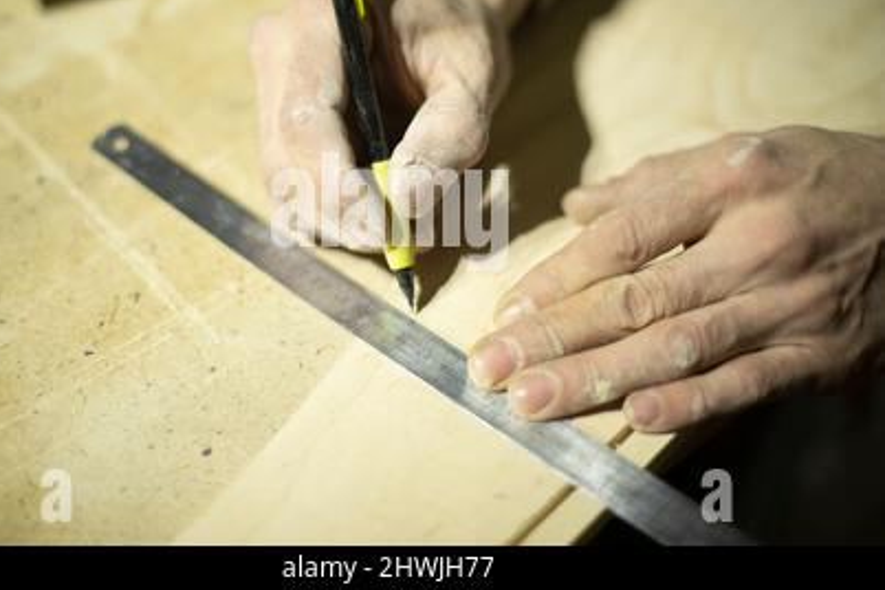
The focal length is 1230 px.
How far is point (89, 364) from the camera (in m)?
0.44
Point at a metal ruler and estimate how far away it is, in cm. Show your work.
Pixel: (417, 351)
Endpoints: (100, 139), (747, 540)
Span in the image = sqrt((747 - 100)**2 + (540 - 139)**2) = 761 px
Physical span ~ 27.0 cm
Depth = focal length * physical span / span in the image = 1230 * 27.0 / 761 = 43.6 cm
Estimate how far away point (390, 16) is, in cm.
46.9
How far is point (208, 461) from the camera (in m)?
0.42
